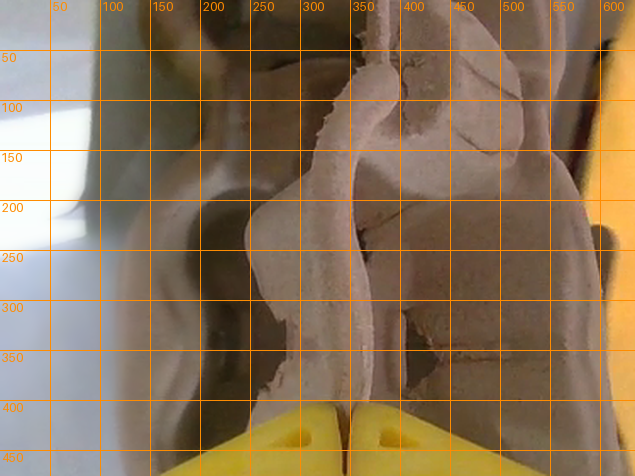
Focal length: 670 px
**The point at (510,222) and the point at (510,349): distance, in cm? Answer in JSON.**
{"value_cm": 2.8}

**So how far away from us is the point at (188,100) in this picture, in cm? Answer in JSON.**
{"value_cm": 22.1}

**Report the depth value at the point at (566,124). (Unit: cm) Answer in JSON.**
{"value_cm": 24.8}

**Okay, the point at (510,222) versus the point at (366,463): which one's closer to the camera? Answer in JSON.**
{"value": "point at (366,463)"}

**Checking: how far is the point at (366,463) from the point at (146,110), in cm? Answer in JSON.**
{"value_cm": 16.8}

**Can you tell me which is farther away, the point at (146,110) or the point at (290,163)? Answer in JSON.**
{"value": "point at (146,110)"}

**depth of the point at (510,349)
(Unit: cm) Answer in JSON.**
{"value_cm": 14.8}

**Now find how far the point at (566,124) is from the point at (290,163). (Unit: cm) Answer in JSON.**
{"value_cm": 13.2}

